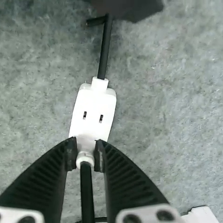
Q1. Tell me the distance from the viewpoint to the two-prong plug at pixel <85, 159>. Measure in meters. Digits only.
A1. 0.117

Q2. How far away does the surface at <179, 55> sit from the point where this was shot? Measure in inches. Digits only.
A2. 6.2

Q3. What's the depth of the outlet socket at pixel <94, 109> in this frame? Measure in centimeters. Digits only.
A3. 14.6

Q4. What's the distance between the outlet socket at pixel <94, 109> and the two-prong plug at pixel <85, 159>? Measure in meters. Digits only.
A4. 0.041

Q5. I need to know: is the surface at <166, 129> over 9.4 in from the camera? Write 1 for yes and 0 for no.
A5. 0

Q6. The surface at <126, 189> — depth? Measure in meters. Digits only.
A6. 0.089

